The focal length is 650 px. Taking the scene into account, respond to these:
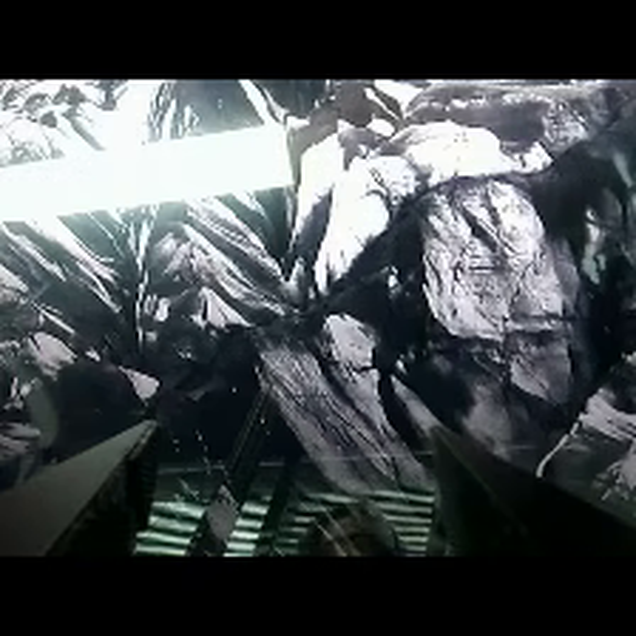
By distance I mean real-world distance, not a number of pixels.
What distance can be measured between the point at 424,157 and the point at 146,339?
0.178 metres

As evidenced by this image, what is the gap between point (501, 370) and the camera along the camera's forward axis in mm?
337

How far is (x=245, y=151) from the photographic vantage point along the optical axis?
1.009ft

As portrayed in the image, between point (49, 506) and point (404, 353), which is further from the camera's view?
point (404, 353)

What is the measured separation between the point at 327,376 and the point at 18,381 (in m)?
0.191

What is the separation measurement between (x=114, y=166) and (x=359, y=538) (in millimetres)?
262

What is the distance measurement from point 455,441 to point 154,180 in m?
0.211

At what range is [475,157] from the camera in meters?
0.290

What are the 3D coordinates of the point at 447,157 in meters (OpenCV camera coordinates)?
(0.076, -0.088, 0.292)

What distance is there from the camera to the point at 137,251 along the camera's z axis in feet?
1.123

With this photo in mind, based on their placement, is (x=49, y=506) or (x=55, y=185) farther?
(x=55, y=185)

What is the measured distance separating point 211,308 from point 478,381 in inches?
5.78

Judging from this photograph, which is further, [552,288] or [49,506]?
[552,288]

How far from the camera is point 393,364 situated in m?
0.347

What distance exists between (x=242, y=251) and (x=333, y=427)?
0.115 m

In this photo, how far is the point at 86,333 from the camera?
373 millimetres

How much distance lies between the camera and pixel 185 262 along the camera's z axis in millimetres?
341

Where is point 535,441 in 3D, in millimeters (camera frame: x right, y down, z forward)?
(140, 48, 353)

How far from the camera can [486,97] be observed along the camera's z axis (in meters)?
0.278

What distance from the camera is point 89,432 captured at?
409mm

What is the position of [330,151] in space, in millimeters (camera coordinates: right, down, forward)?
(25, -93, 300)
